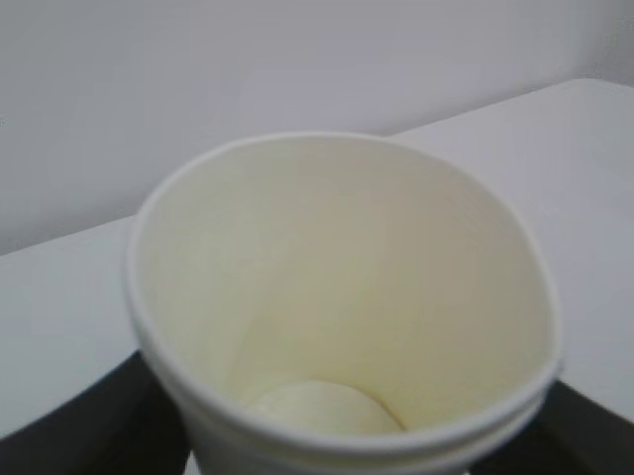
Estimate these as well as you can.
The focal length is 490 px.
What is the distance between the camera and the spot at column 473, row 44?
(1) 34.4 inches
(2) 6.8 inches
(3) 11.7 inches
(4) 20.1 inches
4
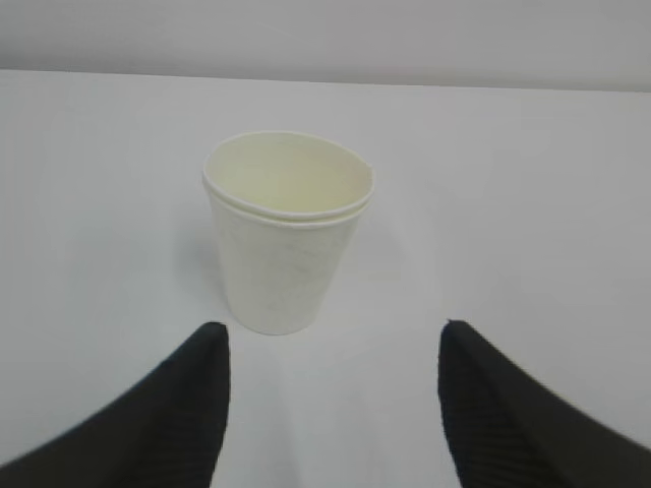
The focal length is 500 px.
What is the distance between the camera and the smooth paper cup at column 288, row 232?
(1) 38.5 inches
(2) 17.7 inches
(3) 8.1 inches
3
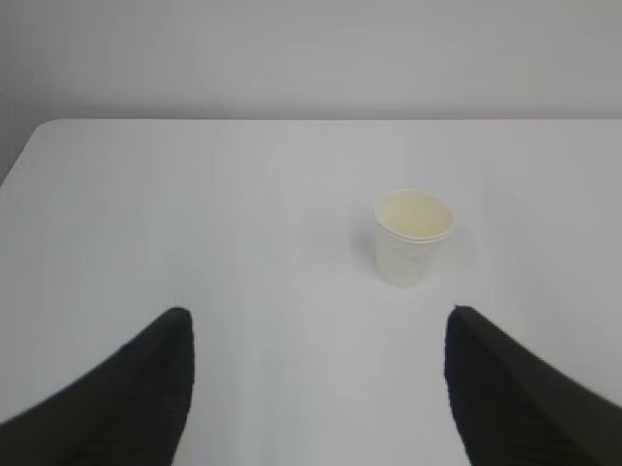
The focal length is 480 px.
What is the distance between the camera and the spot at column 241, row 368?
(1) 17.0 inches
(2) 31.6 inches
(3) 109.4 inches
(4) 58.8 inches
1
